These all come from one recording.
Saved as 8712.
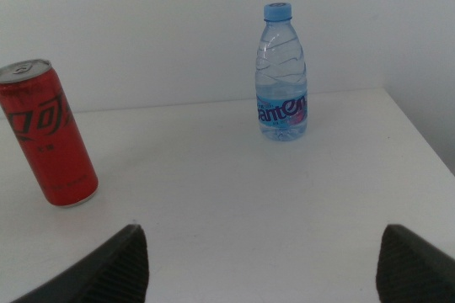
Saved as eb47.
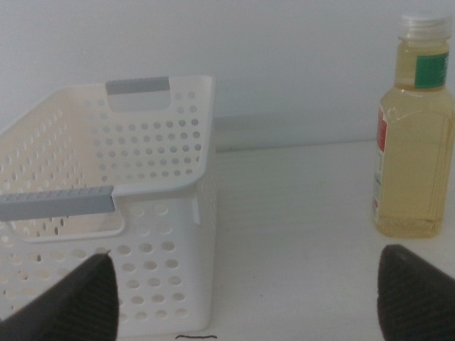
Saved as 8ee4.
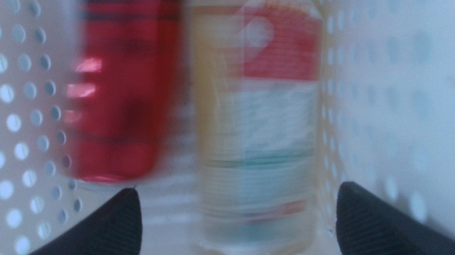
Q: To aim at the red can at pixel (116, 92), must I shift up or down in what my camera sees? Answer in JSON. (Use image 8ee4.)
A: {"result": "up"}
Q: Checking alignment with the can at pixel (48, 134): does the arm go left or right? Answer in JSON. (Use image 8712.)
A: {"result": "left"}
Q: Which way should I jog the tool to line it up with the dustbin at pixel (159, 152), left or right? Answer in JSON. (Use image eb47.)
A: {"result": "left"}
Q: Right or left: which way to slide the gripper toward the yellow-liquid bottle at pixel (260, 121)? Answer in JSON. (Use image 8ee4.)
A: {"result": "right"}
